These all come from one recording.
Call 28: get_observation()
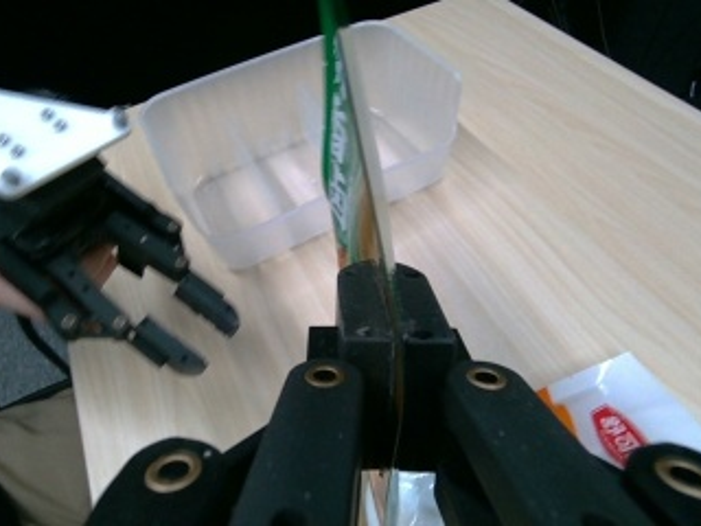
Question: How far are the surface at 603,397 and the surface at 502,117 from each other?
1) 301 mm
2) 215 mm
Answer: 1

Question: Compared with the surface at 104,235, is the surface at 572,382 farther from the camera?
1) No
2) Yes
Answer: 2

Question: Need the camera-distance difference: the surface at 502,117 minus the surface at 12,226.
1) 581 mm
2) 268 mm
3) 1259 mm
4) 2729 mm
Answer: 2

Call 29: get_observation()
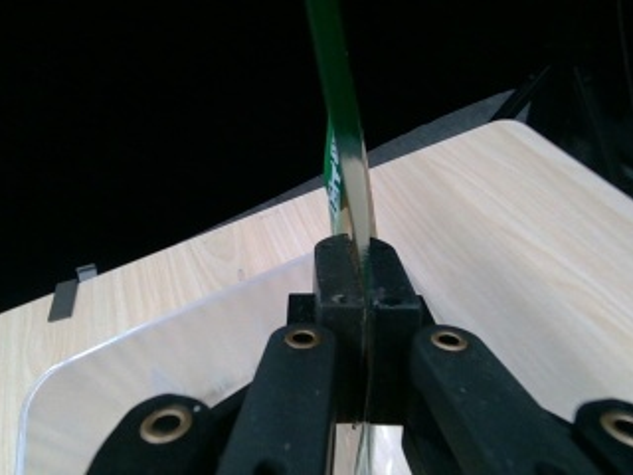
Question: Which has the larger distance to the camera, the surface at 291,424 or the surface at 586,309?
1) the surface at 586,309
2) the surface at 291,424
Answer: 1

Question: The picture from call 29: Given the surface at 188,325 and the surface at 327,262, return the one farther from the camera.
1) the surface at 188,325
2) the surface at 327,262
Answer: 1

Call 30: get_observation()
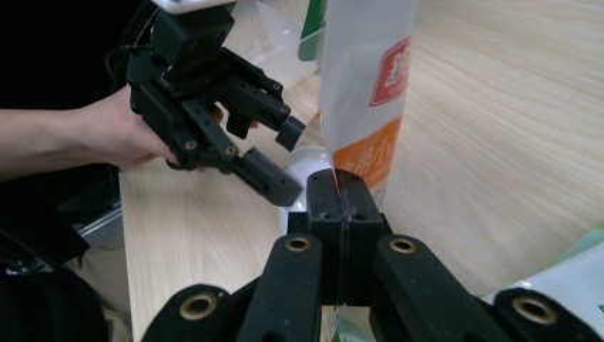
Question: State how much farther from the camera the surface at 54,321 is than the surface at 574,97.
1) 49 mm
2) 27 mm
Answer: 1

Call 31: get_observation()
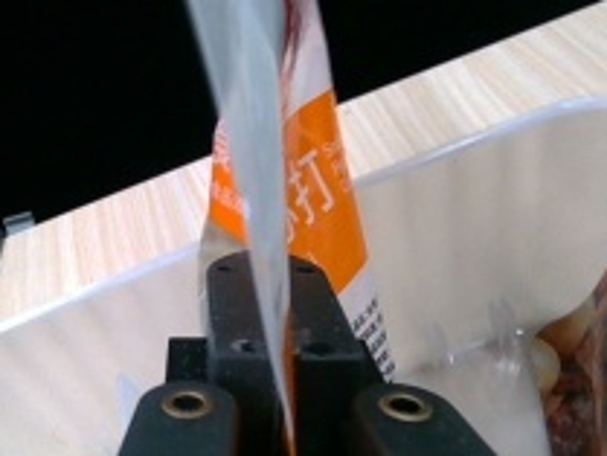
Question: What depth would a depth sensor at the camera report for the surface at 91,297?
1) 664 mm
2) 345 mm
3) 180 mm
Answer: 3

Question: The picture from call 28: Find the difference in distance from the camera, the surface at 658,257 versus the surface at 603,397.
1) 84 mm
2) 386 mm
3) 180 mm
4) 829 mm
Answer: 1

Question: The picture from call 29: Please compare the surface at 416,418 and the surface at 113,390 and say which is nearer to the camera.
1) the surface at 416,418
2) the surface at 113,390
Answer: 1

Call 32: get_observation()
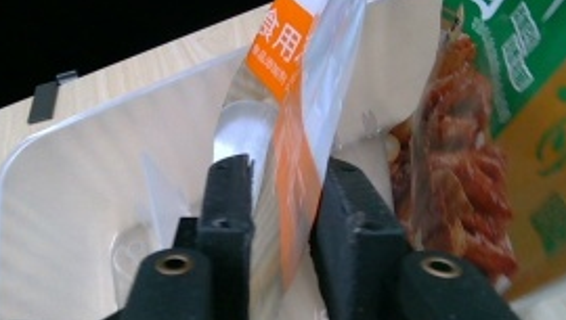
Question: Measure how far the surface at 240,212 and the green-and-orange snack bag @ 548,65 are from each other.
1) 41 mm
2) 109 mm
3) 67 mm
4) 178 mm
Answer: 2

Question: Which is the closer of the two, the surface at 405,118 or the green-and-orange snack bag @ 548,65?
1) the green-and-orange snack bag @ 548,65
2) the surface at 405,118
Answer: 1

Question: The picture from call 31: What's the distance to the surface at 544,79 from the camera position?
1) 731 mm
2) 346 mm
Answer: 2

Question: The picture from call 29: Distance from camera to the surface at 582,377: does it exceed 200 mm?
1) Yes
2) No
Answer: 1

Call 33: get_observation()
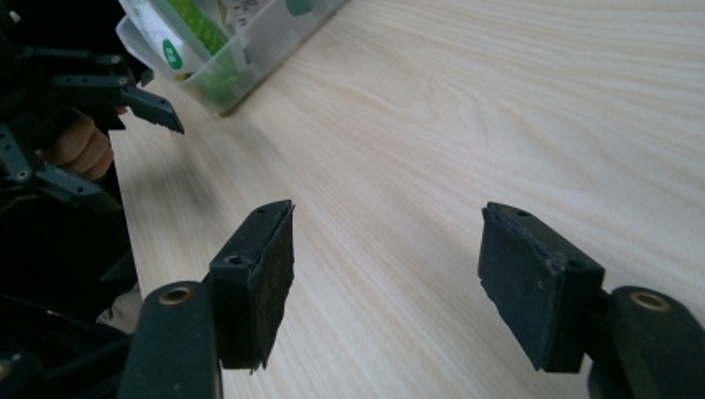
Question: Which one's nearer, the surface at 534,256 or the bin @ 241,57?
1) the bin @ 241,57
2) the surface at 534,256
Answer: 2

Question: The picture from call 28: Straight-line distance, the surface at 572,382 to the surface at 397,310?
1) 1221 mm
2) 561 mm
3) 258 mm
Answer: 3

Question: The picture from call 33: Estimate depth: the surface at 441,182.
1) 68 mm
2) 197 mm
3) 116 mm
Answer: 2

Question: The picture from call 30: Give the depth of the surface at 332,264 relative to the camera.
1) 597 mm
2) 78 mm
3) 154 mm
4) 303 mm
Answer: 2

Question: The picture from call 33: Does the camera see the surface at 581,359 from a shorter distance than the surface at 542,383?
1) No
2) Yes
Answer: 2

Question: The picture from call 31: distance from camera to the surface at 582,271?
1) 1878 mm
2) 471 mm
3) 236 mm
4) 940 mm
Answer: 3

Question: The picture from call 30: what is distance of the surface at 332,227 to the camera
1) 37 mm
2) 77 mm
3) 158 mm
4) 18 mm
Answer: 2

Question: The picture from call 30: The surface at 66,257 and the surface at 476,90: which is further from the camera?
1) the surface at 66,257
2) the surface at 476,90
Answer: 1

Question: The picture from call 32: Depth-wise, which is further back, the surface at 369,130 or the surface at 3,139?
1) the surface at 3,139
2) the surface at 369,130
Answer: 1

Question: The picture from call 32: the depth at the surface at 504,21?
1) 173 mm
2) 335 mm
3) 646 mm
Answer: 1

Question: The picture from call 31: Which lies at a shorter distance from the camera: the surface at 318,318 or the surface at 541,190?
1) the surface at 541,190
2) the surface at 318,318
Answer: 2

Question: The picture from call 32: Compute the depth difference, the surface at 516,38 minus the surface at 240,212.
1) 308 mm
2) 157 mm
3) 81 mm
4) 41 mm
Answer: 3

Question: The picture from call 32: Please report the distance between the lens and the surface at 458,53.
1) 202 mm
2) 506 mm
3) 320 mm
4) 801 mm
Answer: 1

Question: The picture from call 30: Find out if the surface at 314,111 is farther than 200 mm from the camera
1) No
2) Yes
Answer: 2

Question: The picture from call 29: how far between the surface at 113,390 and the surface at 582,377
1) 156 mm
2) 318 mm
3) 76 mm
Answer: 2

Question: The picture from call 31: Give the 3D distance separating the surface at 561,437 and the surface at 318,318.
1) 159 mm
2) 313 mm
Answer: 1

